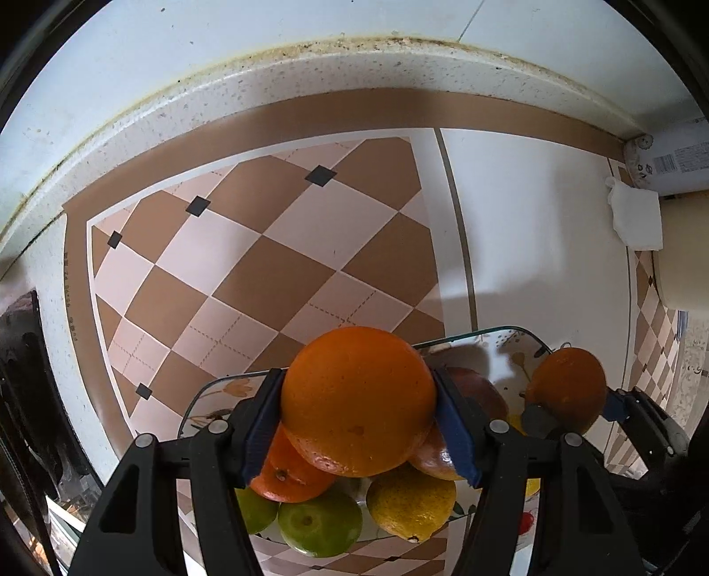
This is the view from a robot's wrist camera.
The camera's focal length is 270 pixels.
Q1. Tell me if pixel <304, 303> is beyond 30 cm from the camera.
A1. no

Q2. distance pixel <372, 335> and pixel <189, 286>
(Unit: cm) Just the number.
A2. 12.6

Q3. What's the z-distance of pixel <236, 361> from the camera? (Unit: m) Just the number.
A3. 0.159

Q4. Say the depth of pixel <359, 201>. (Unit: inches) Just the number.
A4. 6.1

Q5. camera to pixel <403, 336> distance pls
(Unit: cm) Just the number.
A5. 16.6

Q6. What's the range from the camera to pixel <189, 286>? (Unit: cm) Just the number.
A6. 15.2

